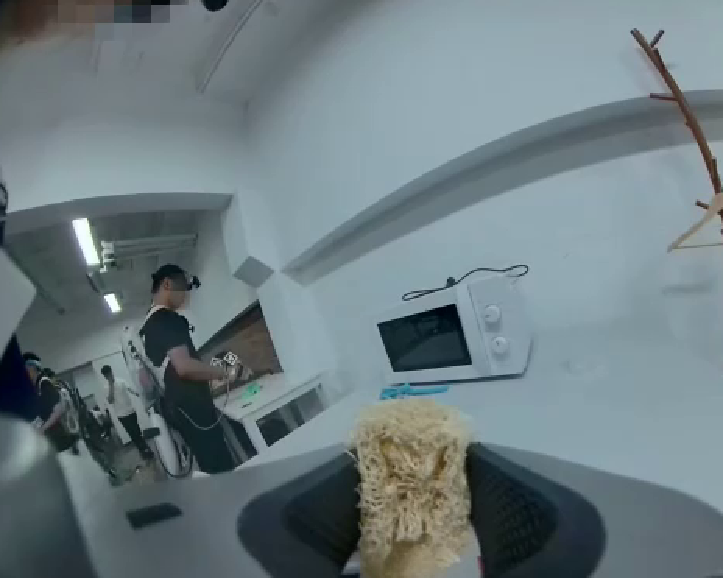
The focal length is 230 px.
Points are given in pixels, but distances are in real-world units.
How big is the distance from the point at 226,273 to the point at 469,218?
8.066 ft

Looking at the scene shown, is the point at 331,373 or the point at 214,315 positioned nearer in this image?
the point at 331,373

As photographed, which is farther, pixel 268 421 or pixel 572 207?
pixel 268 421

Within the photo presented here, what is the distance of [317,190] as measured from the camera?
1.32 m

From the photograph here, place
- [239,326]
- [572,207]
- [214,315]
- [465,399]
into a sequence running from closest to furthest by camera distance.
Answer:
[465,399] < [572,207] < [239,326] < [214,315]

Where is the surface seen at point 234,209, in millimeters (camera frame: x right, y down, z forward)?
(-918, -577, 1655)

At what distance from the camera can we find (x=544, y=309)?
725mm

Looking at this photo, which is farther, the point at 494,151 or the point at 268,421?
the point at 268,421

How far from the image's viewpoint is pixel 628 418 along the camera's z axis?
0.16m

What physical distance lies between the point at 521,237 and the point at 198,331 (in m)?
4.46

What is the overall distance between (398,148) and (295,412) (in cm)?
205.3

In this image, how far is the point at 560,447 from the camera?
7.74 inches

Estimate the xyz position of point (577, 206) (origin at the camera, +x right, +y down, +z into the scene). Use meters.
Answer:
(0.745, -0.336, 0.613)

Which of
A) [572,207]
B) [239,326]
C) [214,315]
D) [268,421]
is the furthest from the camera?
[214,315]

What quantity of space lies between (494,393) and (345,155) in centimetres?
123.5

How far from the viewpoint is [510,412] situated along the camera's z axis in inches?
13.16

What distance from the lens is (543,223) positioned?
708 millimetres

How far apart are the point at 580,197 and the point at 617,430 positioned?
2.695 feet

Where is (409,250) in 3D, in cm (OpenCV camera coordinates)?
(22.5, -19.3, 112.8)

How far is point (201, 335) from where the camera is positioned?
11.702ft

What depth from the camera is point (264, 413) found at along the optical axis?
1.05 m

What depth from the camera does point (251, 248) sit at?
157.3cm

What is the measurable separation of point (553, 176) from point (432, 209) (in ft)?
1.72
